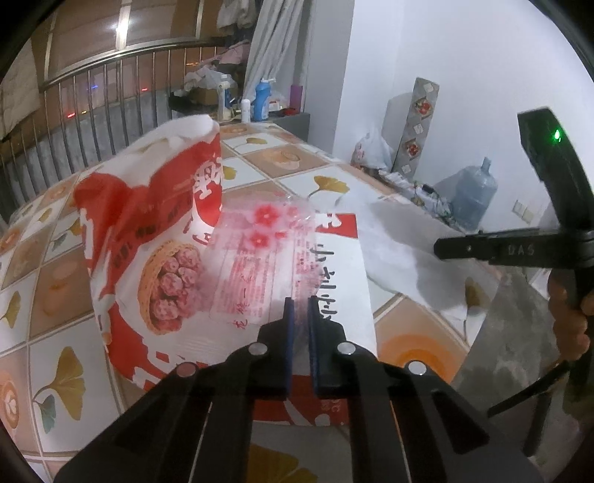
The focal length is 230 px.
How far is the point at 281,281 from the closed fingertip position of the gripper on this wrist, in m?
0.02

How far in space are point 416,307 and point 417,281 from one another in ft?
0.08

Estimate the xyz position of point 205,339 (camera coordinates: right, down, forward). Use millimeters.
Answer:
(-49, 49, 112)

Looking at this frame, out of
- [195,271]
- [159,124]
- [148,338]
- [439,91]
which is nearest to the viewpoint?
[148,338]

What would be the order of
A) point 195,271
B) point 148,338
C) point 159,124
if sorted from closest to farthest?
point 148,338, point 195,271, point 159,124

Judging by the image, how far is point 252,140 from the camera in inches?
14.36

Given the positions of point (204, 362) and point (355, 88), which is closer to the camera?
point (204, 362)

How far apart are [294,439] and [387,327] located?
0.08m

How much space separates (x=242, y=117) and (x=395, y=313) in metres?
0.89

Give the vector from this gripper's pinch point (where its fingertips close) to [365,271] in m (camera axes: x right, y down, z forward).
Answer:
(0.048, -0.020, 0.024)

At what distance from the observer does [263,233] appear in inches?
6.95

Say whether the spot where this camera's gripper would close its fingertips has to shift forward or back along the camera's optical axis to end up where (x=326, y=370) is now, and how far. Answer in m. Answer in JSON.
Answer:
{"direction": "back", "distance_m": 0.062}

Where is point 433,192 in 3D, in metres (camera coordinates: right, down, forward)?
(0.840, -0.359, 1.199)

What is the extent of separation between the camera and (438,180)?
49.61 inches

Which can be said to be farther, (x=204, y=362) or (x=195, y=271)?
(x=195, y=271)

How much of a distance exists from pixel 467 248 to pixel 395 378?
12.4 centimetres

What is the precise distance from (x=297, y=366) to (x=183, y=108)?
5.780 feet

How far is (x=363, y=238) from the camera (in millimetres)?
186

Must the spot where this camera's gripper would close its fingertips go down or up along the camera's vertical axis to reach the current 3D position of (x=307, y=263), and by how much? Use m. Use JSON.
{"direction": "up", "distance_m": 0.026}

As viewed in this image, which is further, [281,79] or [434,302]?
[281,79]

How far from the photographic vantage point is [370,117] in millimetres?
1253

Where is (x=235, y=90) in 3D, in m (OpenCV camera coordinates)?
(-0.384, -1.003, 1.147)

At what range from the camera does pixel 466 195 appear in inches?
41.01

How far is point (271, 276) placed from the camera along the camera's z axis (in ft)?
0.48

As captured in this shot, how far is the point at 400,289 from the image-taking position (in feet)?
0.49

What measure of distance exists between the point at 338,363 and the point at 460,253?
13.4 cm

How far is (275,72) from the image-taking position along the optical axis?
103.6 centimetres
